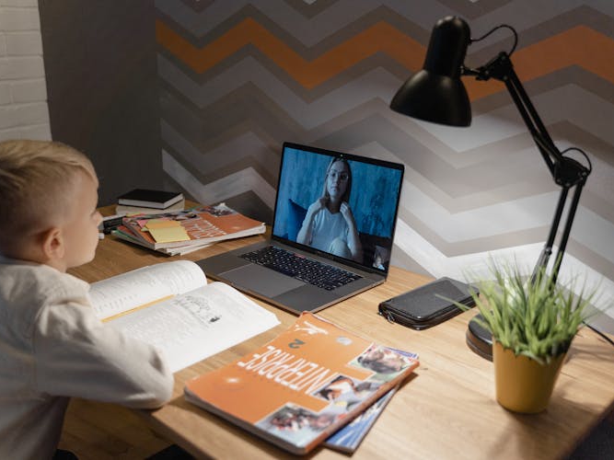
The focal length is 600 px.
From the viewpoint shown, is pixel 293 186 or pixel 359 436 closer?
pixel 359 436

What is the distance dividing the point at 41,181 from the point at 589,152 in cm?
95

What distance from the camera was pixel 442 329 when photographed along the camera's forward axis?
1.14m

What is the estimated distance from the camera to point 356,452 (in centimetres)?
80

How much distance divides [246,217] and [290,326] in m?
0.64

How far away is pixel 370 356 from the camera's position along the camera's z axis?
99cm

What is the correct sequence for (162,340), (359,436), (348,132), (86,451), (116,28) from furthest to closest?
(116,28) → (348,132) → (86,451) → (162,340) → (359,436)

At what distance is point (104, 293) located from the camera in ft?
3.88

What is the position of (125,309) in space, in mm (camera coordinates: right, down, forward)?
(-348, 153, 1158)

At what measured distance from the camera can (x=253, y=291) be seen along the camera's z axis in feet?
4.14

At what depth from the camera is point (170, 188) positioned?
2.07 m

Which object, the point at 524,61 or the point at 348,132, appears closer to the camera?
the point at 524,61

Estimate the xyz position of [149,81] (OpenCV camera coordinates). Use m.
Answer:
(-0.51, -0.48, 1.97)

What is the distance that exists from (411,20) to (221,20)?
649mm

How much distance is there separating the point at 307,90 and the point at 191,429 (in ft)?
3.25

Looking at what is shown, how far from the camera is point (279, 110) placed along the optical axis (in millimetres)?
1656

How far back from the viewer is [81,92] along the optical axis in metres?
1.84

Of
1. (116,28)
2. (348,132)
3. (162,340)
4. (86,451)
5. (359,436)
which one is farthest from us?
(116,28)

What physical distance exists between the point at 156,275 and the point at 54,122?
32.9 inches

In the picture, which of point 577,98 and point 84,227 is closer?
point 84,227

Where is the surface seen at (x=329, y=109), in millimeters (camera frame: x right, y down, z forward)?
(56, -308, 1535)

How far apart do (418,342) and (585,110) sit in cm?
53

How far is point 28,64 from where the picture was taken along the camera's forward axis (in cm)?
173
